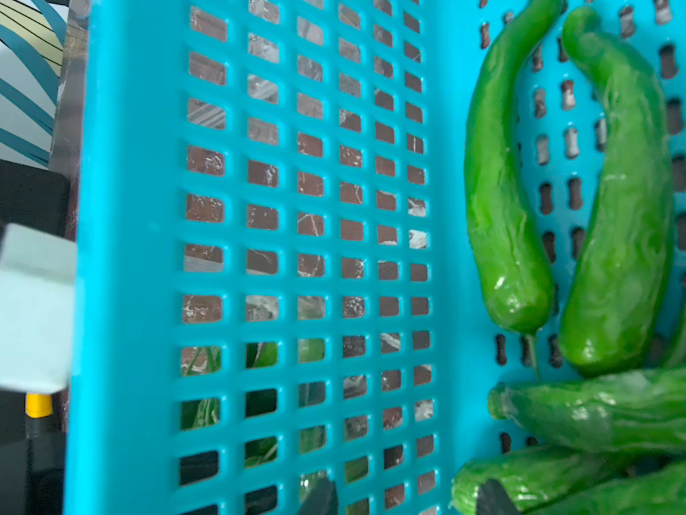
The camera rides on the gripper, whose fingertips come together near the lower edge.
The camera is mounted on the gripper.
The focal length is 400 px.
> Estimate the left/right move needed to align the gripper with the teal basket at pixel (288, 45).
1.4 inches left
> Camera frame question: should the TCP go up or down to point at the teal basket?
Up
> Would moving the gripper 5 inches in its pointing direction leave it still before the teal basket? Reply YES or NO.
NO
